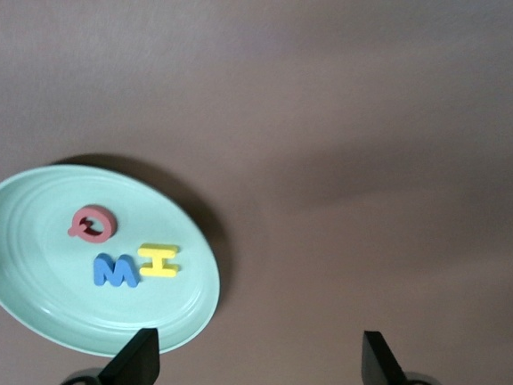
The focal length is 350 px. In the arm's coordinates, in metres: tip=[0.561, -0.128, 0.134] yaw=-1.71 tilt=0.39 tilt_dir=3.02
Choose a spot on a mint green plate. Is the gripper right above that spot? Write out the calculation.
Mint green plate: pixel (45, 287)
Where the gripper would land: (268, 215)
Offset right in the picture ≈ -0.209 m
Offset up in the picture ≈ -0.068 m
Picture right, in the arm's axes = (cos(yaw), sin(yaw)) = (cos(-1.71), sin(-1.71)) = (-0.139, -0.990)
Picture up, in the arm's axes = (-sin(yaw), cos(yaw)) = (0.990, -0.139)
Move = offset right * picture right + offset up * picture up = -0.209 * (-0.139, -0.990) + (-0.068) * (0.990, -0.139) = (-0.038, 0.216) m
Target = tip + move = (0.561, -0.128) + (-0.038, 0.216) = (0.523, 0.088) m
Distance to move = sqrt((-0.038)^2 + 0.216^2) = 0.219 m
Lined up (within 0.02 m)? 0.219 >= 0.02, so no
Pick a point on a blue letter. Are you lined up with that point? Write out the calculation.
Blue letter: pixel (109, 271)
Where the gripper would land: (268, 215)
Offset right in the picture ≈ -0.142 m
Offset up in the picture ≈ -0.047 m
Picture right, in the arm's axes = (cos(yaw), sin(yaw)) = (cos(-1.71), sin(-1.71)) = (-0.139, -0.990)
Picture up, in the arm's axes = (-sin(yaw), cos(yaw)) = (0.990, -0.139)
Move = offset right * picture right + offset up * picture up = -0.142 * (-0.139, -0.990) + (-0.047) * (0.990, -0.139) = (-0.027, 0.147) m
Target = tip + move = (0.561, -0.128) + (-0.027, 0.147) = (0.534, 0.019) m
Distance to move = sqrt((-0.027)^2 + 0.147^2) = 0.149 m
Lined up (within 0.02 m)? 0.149 >= 0.02, so no
